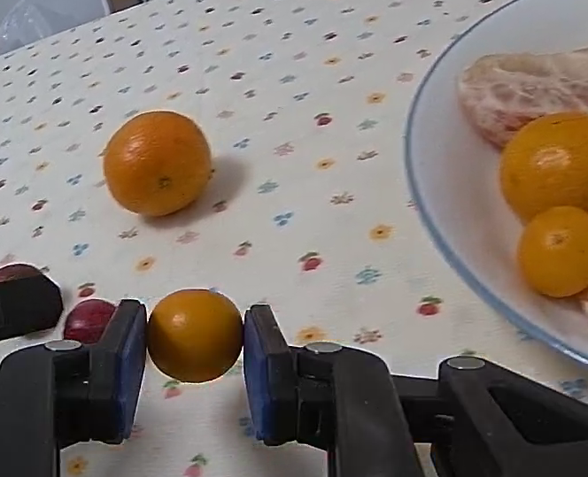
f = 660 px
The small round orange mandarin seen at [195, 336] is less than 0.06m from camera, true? No.
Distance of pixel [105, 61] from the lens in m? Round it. 0.42m.
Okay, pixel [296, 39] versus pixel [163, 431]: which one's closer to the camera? Pixel [163, 431].
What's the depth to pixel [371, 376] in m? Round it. 0.10m.
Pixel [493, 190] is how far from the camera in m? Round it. 0.20m.
